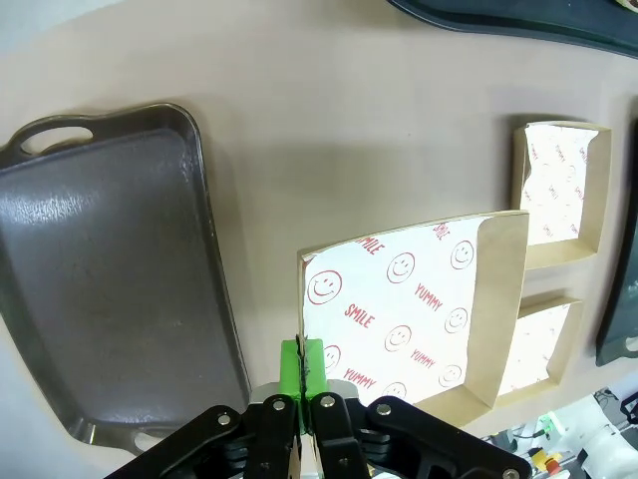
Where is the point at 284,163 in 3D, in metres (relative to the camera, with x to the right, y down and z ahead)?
(-0.024, -0.070, 0.297)

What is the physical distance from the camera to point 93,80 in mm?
252

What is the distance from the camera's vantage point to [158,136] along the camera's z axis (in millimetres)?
275

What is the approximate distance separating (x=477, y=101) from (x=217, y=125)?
231 millimetres

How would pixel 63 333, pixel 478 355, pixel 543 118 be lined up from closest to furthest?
1. pixel 478 355
2. pixel 543 118
3. pixel 63 333

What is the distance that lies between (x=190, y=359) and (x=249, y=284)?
11.2 centimetres

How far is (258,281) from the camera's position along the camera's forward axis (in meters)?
0.34

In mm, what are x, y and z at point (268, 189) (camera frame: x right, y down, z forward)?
(-38, -49, 304)

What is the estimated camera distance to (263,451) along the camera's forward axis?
0.258 ft

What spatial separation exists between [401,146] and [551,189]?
183mm

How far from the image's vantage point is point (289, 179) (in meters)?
0.30

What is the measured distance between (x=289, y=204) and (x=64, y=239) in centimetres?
22.8

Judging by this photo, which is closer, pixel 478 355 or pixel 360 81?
pixel 478 355

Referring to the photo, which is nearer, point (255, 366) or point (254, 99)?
point (254, 99)

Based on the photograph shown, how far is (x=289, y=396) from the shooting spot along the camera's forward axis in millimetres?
102

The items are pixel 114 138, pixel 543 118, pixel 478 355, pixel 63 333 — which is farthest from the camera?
pixel 63 333

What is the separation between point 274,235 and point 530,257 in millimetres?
277

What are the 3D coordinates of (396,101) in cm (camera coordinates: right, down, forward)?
(7.1, -12.3, 28.5)

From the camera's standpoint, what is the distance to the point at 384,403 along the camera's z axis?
96 millimetres

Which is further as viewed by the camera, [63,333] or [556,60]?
[63,333]

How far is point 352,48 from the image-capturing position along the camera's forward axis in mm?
267

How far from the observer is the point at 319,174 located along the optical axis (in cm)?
30.4

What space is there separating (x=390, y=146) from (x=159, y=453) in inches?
11.18
